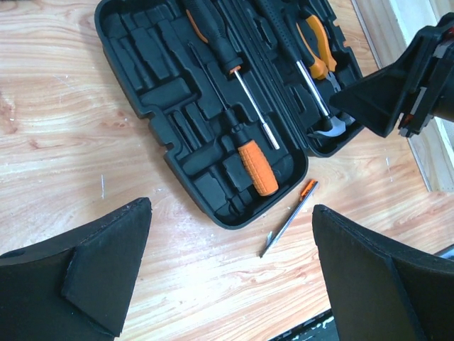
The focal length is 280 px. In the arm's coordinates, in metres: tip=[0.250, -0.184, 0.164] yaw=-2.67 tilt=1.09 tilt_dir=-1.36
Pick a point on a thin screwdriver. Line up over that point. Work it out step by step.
Thin screwdriver: pixel (206, 19)
Spot straight below the gripper: (166, 210)
Offset right in the picture ≈ 0.020 m
Offset up in the picture ≈ 0.196 m
Picture right, in the arm's axes = (cos(yaw), sin(yaw)) = (cos(-2.67), sin(-2.67)) = (-0.891, -0.454)
Picture up, in the arm's axes = (-sin(yaw), cos(yaw)) = (0.454, -0.891)
Move = offset right × picture right + offset up × picture up = 0.020 × (-0.891, -0.454) + 0.196 × (0.454, -0.891) = (0.071, -0.184) m
Target = tip + move = (0.250, -0.184) + (0.071, -0.184) = (0.321, -0.368) m
Distance to move = √(0.071² + (-0.184)²) = 0.197 m
Lined up before moving (within 0.02 m)? 0.197 ≥ 0.02, so no
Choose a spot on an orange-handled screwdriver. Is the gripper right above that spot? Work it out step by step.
Orange-handled screwdriver: pixel (256, 163)
Spot straight below the gripper: (166, 210)
Offset right in the picture ≈ 0.087 m
Offset up in the picture ≈ 0.052 m
Picture right, in the arm's axes = (cos(yaw), sin(yaw)) = (cos(-2.67), sin(-2.67)) = (-0.891, -0.454)
Picture up, in the arm's axes = (-sin(yaw), cos(yaw)) = (0.454, -0.891)
Move = offset right × picture right + offset up × picture up = 0.087 × (-0.891, -0.454) + 0.052 × (0.454, -0.891) = (-0.054, -0.086) m
Target = tip + move = (0.250, -0.184) + (-0.054, -0.086) = (0.196, -0.270) m
Distance to move = √((-0.054)² + (-0.086)²) = 0.102 m
Lined up (within 0.02 m)? 0.102 ≥ 0.02, so no
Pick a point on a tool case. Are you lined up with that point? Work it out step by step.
Tool case: pixel (145, 35)
Spot straight below the gripper: (166, 210)
Offset right in the picture ≈ -0.037 m
Offset up in the picture ≈ 0.165 m
Picture right, in the arm's axes = (cos(yaw), sin(yaw)) = (cos(-2.67), sin(-2.67)) = (-0.891, -0.454)
Picture up, in the arm's axes = (-sin(yaw), cos(yaw)) = (0.454, -0.891)
Move = offset right × picture right + offset up × picture up = -0.037 × (-0.891, -0.454) + 0.165 × (0.454, -0.891) = (0.108, -0.130) m
Target = tip + move = (0.250, -0.184) + (0.108, -0.130) = (0.358, -0.314) m
Distance to move = √(0.108² + (-0.130)²) = 0.169 m
Lined up (within 0.02 m)? 0.169 ≥ 0.02, so no
